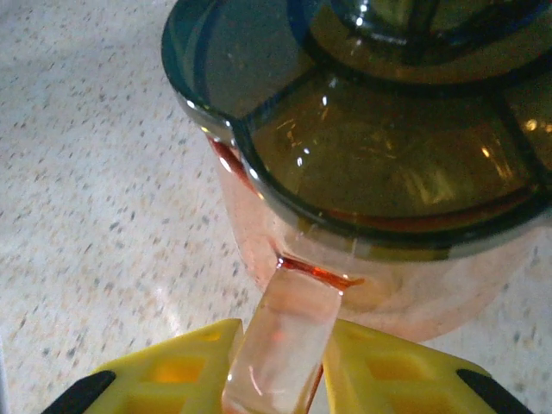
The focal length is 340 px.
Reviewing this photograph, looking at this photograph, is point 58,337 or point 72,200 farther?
point 72,200

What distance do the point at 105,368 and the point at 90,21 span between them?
25.2 centimetres

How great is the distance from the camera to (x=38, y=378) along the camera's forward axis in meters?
0.14

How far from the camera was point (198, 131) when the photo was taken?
0.18 m

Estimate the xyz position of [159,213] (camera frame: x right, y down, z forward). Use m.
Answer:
(-0.056, 0.001, 0.161)

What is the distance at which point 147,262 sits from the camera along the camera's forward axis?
15.2 centimetres

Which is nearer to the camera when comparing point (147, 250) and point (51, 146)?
point (147, 250)

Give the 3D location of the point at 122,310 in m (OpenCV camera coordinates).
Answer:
(-0.067, 0.044, 0.146)

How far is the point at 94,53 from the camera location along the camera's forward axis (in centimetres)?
21.8

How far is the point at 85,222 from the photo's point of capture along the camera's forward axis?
16.8 centimetres

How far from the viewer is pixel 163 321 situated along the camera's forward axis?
14.0 cm

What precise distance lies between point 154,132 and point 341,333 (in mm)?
149

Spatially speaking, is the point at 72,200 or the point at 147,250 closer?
the point at 147,250

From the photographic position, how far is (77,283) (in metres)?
0.15

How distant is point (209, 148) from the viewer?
170 mm

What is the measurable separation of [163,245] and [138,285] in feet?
0.07

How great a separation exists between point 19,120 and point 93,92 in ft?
0.17

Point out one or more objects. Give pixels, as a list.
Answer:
- orange glass cup (397, 297)
